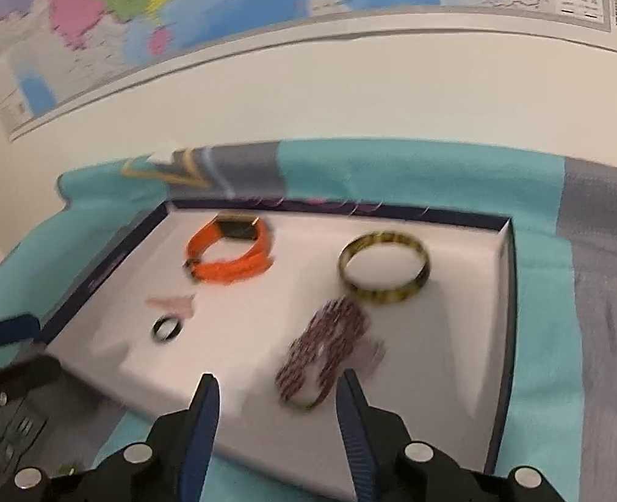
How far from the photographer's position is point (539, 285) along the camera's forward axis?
20.5cm

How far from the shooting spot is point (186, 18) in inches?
11.92

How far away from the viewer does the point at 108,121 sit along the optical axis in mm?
433

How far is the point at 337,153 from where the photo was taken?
1.064 ft

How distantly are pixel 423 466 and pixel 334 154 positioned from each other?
0.288m

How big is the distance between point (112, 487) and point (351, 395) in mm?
69

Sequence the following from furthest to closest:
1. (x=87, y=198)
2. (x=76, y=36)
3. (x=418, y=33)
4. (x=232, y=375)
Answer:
(x=87, y=198) > (x=76, y=36) > (x=418, y=33) > (x=232, y=375)

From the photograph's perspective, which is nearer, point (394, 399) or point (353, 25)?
point (394, 399)

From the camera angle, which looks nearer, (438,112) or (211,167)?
(438,112)

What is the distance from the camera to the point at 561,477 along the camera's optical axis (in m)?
0.118

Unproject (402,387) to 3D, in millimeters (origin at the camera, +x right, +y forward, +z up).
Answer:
(49, 177, -68)

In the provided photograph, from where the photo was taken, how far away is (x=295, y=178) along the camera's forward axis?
1.154ft

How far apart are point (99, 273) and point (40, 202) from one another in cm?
58.2

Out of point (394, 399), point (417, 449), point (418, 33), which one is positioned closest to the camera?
point (417, 449)

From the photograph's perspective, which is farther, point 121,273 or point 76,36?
point 76,36

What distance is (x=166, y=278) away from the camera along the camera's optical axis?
0.949 ft

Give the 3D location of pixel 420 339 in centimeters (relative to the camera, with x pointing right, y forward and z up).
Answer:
(6.3, 19.7, -4.8)

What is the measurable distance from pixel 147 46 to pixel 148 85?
0.162 ft

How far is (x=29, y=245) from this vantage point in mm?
437

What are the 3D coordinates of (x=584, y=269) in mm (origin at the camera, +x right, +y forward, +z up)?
(187, 203, -6)

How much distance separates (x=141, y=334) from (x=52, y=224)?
1.201ft

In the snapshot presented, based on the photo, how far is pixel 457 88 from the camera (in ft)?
0.853

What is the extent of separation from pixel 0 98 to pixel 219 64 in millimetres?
534
